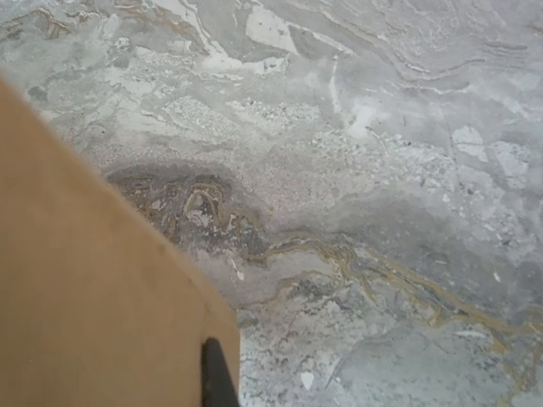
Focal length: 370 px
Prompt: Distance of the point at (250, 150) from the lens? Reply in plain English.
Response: Measured from the camera, the point at (250, 150) is 7.5 in away.

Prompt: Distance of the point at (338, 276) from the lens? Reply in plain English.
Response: Measured from the camera, the point at (338, 276) is 7.1 in away.

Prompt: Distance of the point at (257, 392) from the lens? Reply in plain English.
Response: Measured from the camera, the point at (257, 392) is 6.7 in away.

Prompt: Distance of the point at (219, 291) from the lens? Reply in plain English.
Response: Measured from the camera, the point at (219, 291) is 7.0 in away.

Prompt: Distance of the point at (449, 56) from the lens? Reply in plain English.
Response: Measured from the camera, the point at (449, 56) is 7.8 in away.

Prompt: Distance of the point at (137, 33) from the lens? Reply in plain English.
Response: Measured from the camera, the point at (137, 33) is 8.1 in away.

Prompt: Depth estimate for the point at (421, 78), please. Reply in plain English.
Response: From the lens, the point at (421, 78) is about 7.7 in away.

